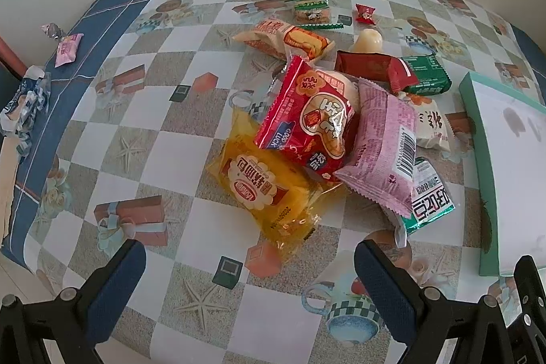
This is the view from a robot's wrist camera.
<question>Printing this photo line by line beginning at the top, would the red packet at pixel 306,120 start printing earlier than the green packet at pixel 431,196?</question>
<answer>Yes.</answer>
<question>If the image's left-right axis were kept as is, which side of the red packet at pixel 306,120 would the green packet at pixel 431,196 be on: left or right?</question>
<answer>Right.</answer>
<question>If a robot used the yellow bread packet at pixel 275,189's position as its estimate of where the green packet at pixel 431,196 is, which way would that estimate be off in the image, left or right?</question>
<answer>Left.</answer>
